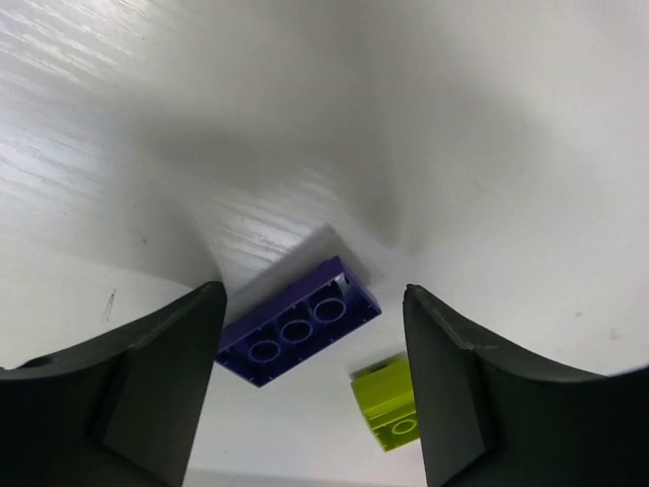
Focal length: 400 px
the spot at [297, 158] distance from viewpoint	12.5 cm
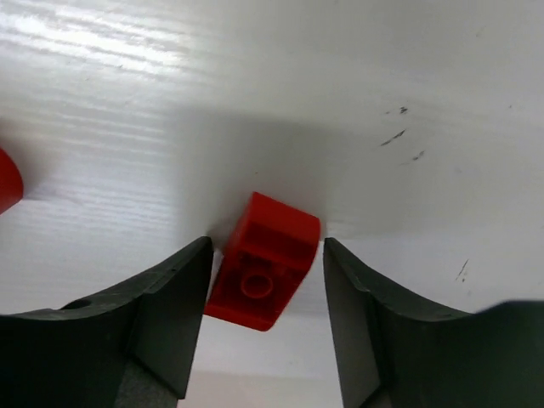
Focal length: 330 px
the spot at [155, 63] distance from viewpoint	11.6 cm
